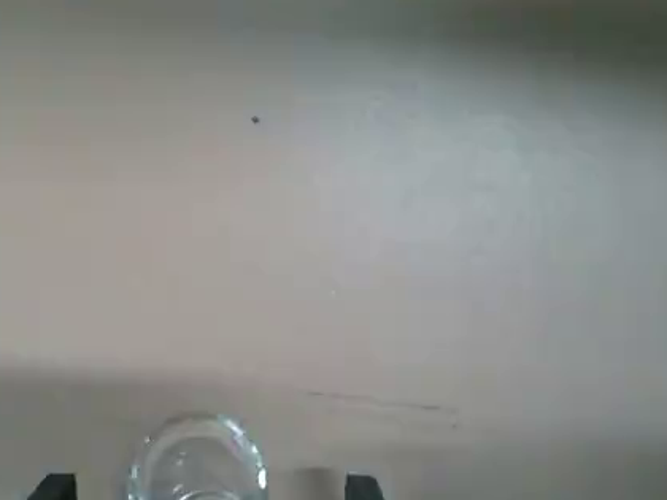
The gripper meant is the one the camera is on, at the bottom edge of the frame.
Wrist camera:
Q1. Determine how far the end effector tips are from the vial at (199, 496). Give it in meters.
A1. approx. 0.048 meters

